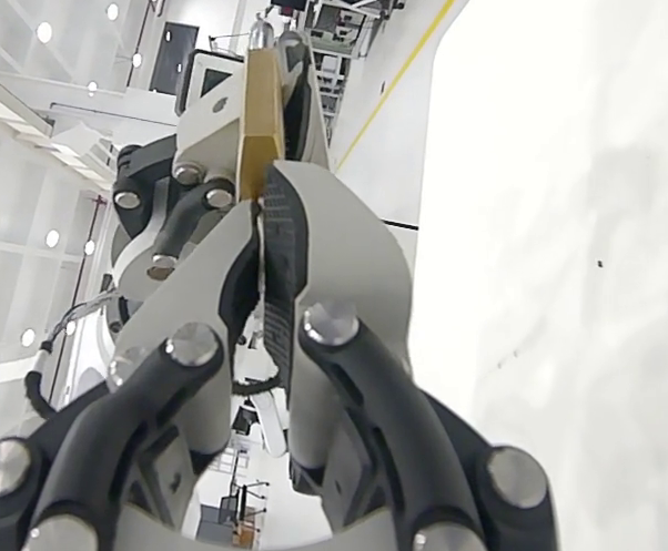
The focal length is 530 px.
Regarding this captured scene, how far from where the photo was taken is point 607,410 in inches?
10.92

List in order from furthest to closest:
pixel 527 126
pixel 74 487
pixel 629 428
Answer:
1. pixel 527 126
2. pixel 629 428
3. pixel 74 487

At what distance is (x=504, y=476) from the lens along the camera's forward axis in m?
0.078

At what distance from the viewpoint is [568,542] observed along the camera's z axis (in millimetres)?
297

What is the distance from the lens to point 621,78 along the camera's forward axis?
11.15 inches

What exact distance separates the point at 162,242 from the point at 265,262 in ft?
0.235

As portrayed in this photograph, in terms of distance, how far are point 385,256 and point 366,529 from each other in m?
0.053

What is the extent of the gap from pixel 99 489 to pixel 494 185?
398 mm

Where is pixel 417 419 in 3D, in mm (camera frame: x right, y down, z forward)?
(11, 19, 79)

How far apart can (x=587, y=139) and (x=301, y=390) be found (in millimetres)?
278

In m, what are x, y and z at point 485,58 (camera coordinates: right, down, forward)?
(0.132, -0.187, 0.461)

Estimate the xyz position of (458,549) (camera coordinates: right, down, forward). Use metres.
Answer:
(0.013, 0.029, 0.064)

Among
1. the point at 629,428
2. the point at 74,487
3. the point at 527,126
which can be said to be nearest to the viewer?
the point at 74,487

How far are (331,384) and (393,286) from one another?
2.6cm

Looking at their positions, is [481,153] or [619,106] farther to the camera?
[481,153]

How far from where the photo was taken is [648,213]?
26.0cm

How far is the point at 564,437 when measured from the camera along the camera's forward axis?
1.015 ft

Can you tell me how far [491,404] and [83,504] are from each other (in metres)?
0.362

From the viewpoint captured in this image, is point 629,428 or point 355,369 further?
point 629,428

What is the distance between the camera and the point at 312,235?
0.351ft

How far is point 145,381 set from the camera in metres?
0.079

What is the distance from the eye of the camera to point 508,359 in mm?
378
